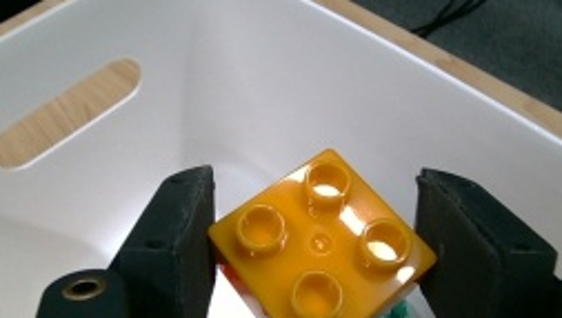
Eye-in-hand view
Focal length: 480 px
In this photo, of pixel (x=285, y=212) and pixel (x=412, y=78), the one closer to the camera is pixel (x=285, y=212).
Comparing pixel (x=141, y=136) with pixel (x=18, y=203), the object at greater depth is pixel (x=141, y=136).
Of the pair pixel (x=265, y=299) and pixel (x=258, y=110), the one farther out is pixel (x=258, y=110).
